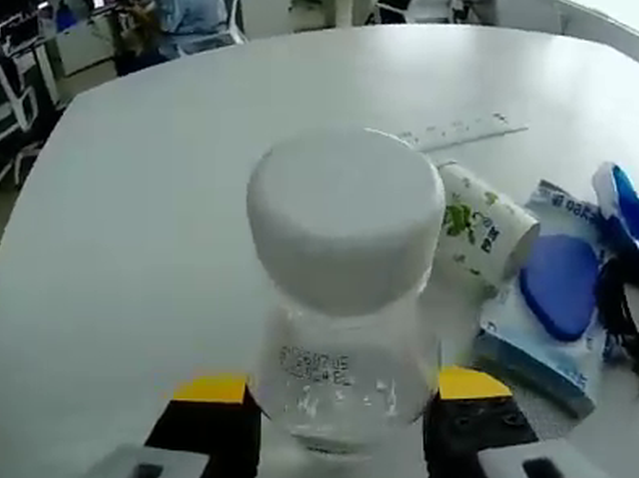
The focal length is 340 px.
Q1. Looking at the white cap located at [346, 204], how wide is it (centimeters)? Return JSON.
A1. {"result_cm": 3}

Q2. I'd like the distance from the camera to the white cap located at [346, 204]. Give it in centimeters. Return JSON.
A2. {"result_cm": 6}

